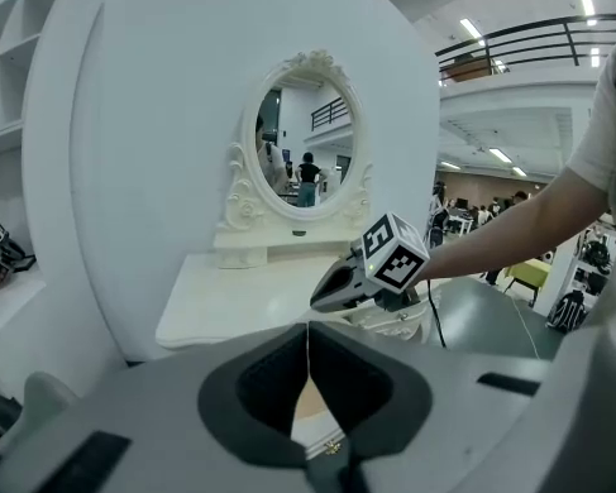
| depth at the spot at x=472, y=211 | 421 cm |
| depth at the spot at x=252, y=121 | 59 cm |
| depth at the spot at x=257, y=63 | 53 cm |
